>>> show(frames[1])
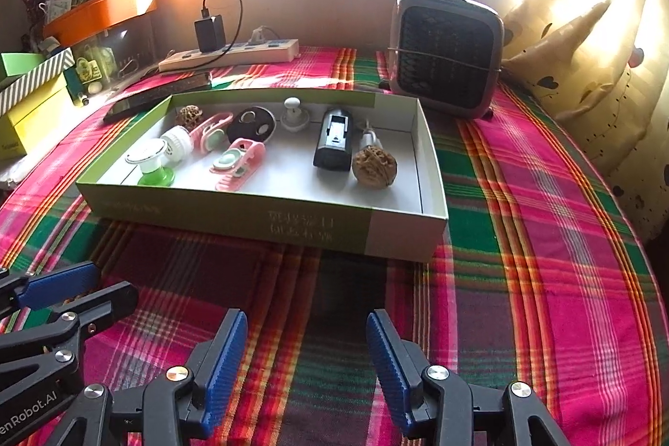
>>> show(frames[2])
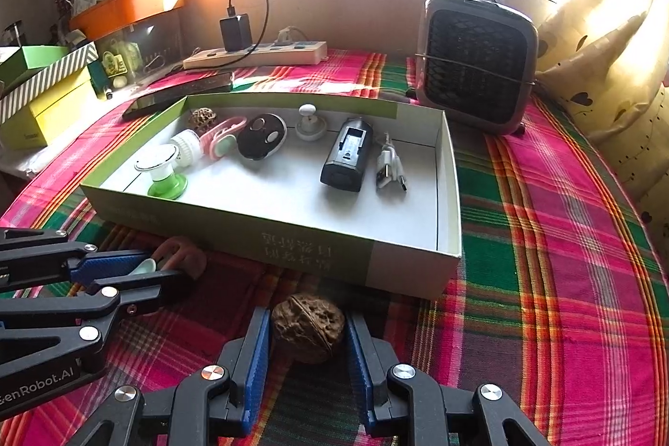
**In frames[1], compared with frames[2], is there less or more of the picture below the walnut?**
more

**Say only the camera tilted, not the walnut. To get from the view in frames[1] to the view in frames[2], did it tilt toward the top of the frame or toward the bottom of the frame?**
toward the top of the frame

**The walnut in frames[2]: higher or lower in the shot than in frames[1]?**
lower

